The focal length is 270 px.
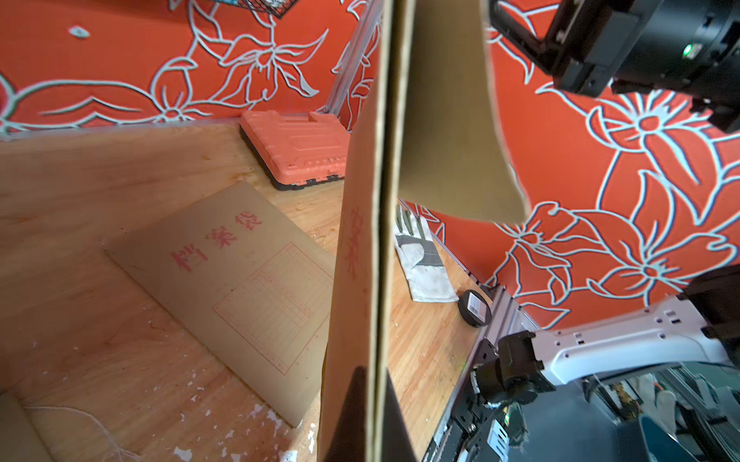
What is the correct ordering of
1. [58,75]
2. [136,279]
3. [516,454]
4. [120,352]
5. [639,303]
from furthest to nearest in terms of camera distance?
[639,303]
[516,454]
[58,75]
[136,279]
[120,352]

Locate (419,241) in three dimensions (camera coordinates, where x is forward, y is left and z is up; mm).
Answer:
(696, -126, -24)

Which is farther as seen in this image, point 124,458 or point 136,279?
point 136,279

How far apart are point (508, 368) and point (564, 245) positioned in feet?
1.16

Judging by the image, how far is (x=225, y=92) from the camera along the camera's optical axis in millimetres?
603

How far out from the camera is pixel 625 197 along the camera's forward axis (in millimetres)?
555

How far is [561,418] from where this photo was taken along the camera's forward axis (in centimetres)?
58.7

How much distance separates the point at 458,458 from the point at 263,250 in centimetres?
44.6

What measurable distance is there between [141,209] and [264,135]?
25.3 centimetres

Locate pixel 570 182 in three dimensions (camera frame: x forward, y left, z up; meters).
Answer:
(0.601, -0.445, 0.101)

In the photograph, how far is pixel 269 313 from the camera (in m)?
0.42

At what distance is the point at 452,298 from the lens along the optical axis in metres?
0.63

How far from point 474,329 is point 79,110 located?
0.83 meters

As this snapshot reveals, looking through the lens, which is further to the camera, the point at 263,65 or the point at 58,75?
the point at 263,65

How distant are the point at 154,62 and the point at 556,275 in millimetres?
952

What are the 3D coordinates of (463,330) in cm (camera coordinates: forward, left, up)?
(59.7, -20.4, -20.3)

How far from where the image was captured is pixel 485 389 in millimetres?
495

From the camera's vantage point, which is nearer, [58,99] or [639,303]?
[58,99]

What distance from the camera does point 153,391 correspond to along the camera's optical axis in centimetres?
30.9

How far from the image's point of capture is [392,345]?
490mm

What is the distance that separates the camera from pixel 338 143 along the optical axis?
68.7 centimetres

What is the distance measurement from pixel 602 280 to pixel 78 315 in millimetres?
928

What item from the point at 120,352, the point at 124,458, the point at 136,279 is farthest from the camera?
the point at 136,279
